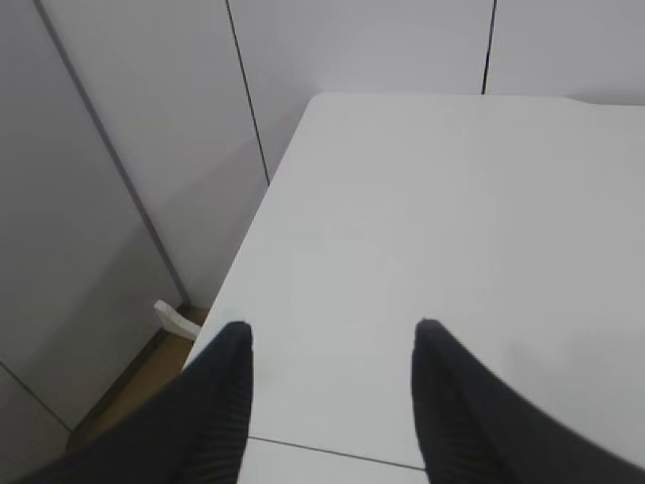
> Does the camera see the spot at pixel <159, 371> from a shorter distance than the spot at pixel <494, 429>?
No
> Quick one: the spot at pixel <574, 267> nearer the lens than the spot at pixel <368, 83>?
Yes
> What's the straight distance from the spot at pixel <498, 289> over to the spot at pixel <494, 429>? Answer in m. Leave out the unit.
0.457
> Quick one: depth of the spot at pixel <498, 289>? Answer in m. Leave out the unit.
0.504
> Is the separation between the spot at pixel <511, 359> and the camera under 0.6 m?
Yes
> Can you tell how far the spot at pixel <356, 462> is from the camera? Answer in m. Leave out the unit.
0.396
